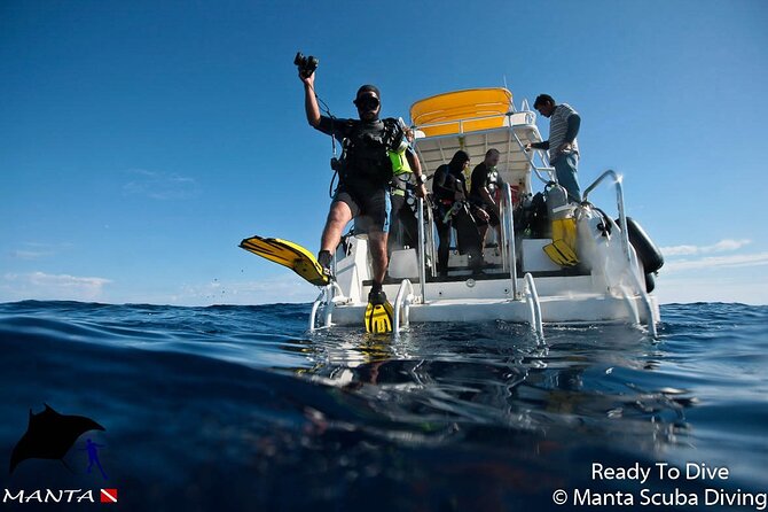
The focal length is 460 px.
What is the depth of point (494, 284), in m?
4.620
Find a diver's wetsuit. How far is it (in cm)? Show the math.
Pixel: (363, 171)
Edge pixels: (352, 119), (375, 230)
Size in the image = sqrt((375 - 352)**2 + (230 - 119)**2) = 113 px
Physical size ~ 89.9 cm
Distance = focal length * physical size / size in the image = 460 * 89.9 / 113 = 366.0 cm
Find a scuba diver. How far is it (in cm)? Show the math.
Pixel: (361, 185)
Edge pixels: (315, 63), (377, 332)
Size in the image = sqrt((377 - 315)**2 + (332 - 63)**2) = 276 px
Physical size ~ 220.3 cm
Distance = focal length * physical size / size in the image = 460 * 220.3 / 276 = 367.2 cm
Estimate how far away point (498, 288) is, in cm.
462.0
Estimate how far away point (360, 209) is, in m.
3.733
